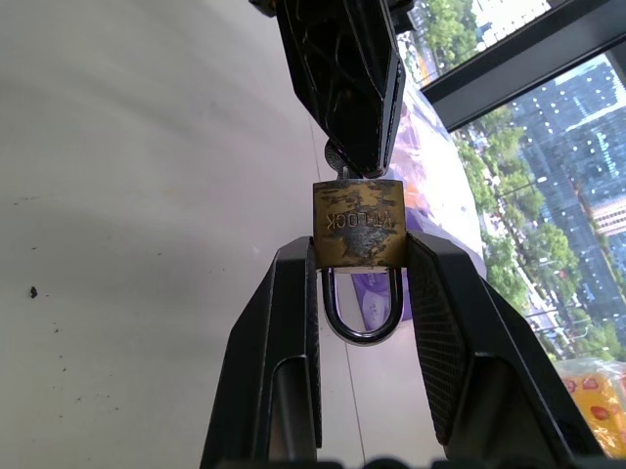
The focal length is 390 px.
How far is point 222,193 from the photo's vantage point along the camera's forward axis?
0.26 m

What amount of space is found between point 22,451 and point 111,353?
4.3cm

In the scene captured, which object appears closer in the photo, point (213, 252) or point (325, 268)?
point (325, 268)

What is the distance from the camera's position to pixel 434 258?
78 mm

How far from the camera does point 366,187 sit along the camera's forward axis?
101 millimetres

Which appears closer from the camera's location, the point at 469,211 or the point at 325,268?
the point at 325,268

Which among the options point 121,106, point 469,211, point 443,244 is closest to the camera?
point 443,244

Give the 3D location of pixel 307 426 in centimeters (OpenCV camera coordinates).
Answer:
(0.0, 3.2, 6.4)

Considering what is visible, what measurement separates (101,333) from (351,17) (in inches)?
6.14

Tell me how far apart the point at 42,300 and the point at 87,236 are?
0.04 metres

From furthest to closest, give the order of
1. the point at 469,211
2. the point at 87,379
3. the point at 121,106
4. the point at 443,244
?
the point at 469,211 → the point at 121,106 → the point at 87,379 → the point at 443,244

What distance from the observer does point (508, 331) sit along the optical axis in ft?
0.20

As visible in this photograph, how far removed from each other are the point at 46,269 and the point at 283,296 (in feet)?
0.45

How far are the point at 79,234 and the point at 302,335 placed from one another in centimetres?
15.3

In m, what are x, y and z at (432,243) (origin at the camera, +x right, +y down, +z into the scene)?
(0.029, 0.002, 0.090)

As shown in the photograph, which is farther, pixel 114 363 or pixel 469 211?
pixel 469 211

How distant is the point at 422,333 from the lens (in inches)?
3.21

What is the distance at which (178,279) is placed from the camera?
0.674 ft

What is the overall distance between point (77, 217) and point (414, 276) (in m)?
0.16

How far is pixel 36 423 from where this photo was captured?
0.450 feet

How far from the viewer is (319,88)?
0.10 m

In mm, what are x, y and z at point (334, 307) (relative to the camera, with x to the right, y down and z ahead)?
(7, 19, 102)

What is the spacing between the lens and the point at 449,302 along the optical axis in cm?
6.7
